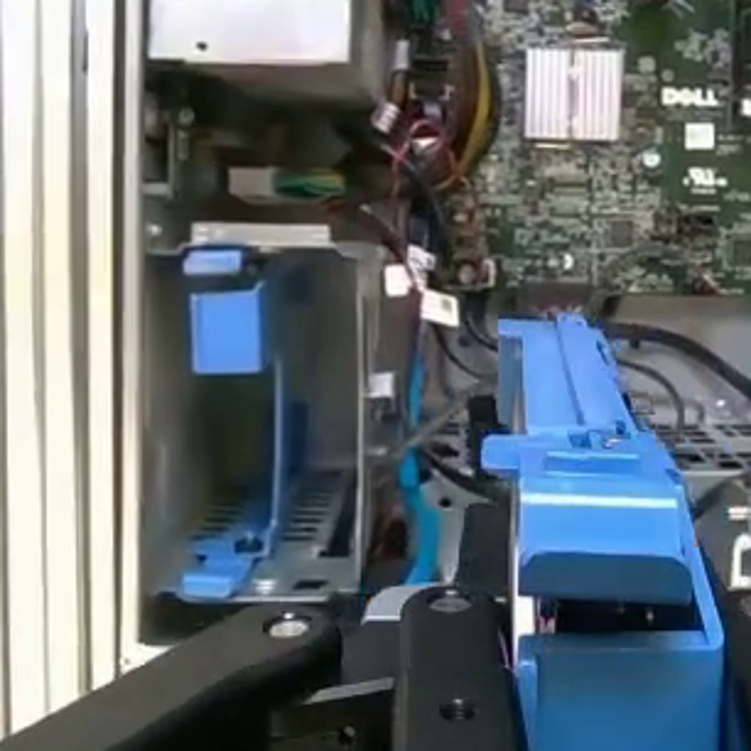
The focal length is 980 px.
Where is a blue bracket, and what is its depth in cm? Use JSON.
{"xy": [622, 705], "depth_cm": 10.2}
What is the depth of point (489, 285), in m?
0.456
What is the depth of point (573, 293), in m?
0.456
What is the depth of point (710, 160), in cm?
46.0
